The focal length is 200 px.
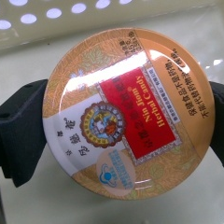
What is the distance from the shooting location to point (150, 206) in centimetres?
12.8

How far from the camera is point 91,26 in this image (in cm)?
13.8

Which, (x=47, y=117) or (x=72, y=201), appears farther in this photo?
(x=72, y=201)

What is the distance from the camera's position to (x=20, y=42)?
0.131 metres

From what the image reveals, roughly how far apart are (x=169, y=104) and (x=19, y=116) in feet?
0.189

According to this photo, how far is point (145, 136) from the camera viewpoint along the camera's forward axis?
3.23 inches

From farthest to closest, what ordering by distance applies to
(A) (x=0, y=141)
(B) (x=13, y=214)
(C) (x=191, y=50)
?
(C) (x=191, y=50) > (B) (x=13, y=214) > (A) (x=0, y=141)

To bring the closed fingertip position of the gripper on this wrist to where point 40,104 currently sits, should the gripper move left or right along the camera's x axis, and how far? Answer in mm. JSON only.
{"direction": "left", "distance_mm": 35}

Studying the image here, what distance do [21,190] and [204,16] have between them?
17.5 cm

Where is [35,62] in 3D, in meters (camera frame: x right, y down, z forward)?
(-0.052, -0.033, 0.135)

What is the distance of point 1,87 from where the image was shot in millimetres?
131

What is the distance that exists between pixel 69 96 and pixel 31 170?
0.034 metres

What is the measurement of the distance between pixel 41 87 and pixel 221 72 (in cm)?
12.4

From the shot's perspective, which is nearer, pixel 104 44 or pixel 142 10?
pixel 104 44

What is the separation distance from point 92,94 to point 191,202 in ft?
0.331

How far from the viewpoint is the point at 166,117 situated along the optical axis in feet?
0.271

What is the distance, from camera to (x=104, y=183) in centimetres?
8.0

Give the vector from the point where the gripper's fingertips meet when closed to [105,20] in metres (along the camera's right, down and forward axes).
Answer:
(-0.009, -0.057, 0.028)

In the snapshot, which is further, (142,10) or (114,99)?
(142,10)

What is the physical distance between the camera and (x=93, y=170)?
8.0cm

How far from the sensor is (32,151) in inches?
3.18

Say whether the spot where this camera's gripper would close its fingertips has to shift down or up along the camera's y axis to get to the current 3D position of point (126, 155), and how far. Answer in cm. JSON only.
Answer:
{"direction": "down", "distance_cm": 2.2}

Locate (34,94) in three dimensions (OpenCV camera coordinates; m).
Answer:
(-0.032, -0.007, 0.084)

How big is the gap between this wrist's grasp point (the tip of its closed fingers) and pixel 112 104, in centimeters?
2.7

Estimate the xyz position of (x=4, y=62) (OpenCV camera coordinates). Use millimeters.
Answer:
(-72, -33, 134)

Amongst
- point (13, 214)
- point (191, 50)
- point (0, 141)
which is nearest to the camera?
point (0, 141)
